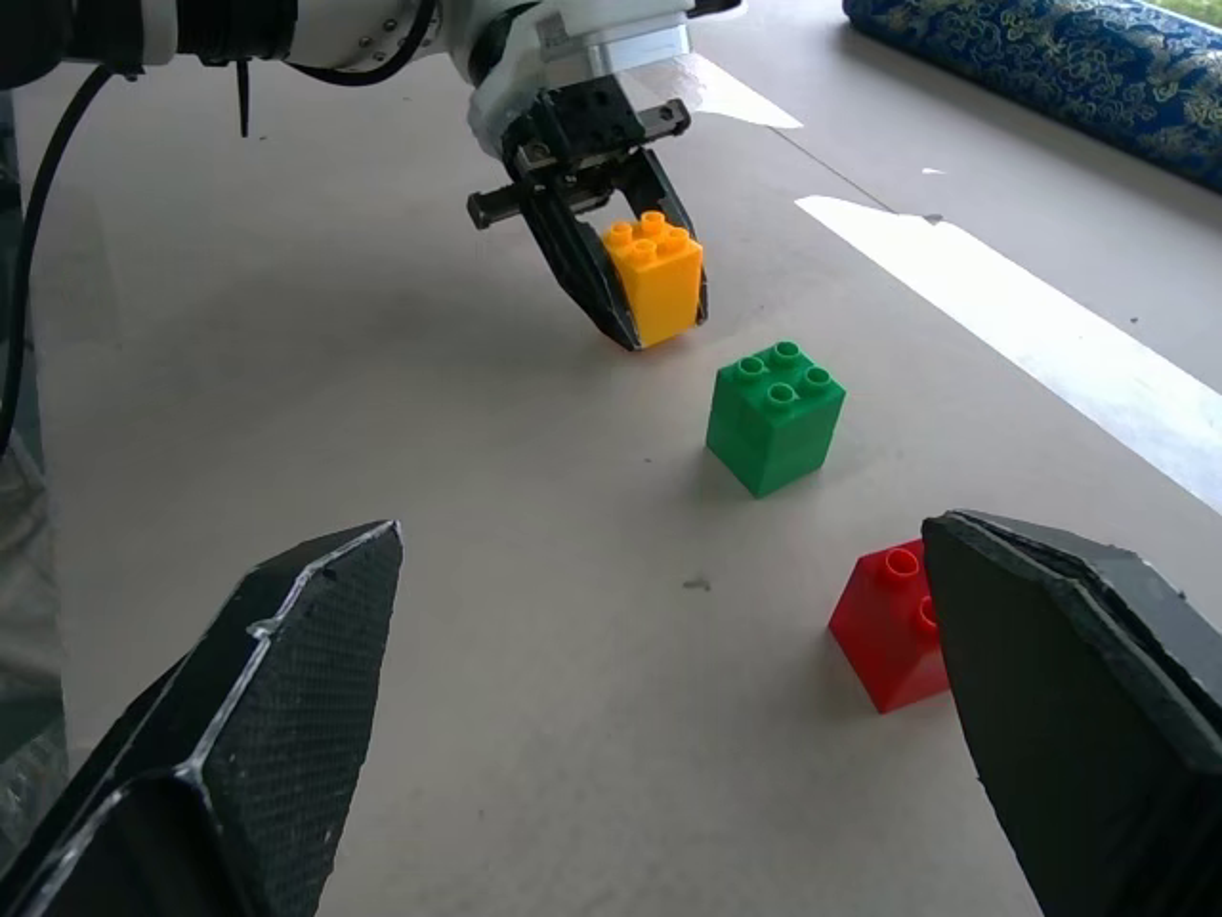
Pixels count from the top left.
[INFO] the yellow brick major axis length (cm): 4.7
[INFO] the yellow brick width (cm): 3.1
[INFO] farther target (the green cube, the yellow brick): yellow brick
